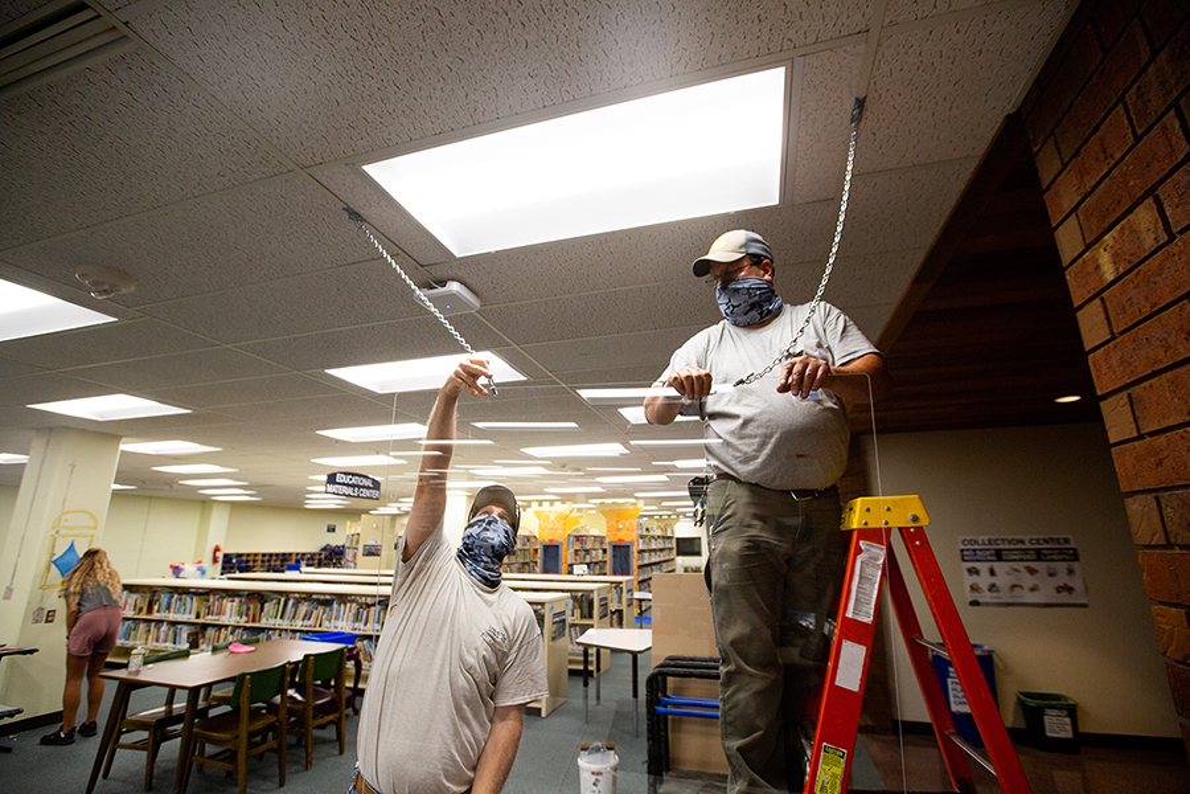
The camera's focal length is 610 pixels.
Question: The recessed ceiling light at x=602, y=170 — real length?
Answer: Maybe 1.35 m.

